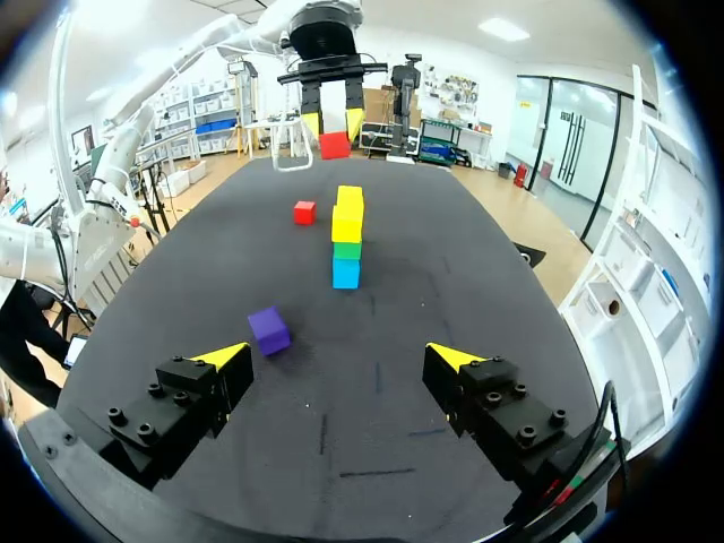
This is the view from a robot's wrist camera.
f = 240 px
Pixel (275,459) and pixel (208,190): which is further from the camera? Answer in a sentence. It would be pixel (208,190).
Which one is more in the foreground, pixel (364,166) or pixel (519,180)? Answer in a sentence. Pixel (364,166) is closer.
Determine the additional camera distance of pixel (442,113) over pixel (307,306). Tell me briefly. 306 centimetres, approximately.
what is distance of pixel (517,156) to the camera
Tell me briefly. Depth: 330 centimetres.
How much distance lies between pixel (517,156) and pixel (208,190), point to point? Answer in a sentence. I get 504 centimetres.
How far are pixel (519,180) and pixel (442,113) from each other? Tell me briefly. Estimated: 176 centimetres.
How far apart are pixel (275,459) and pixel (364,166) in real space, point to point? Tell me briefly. Approximately 69 centimetres.
